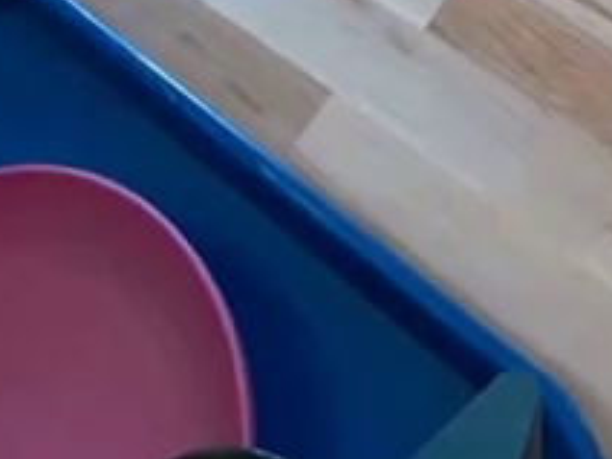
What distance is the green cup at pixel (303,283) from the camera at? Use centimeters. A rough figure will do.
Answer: Not found
how far is the surface at (111,145) from the surface at (151,238) in real life
Use centimeters. A rough figure will do.
Answer: Roughly 8 cm
tray visible?
Answer: Yes
From the camera, how far is the surface at (495,168)? Use centimeters. A rough figure will do.
Answer: Roughly 37 cm
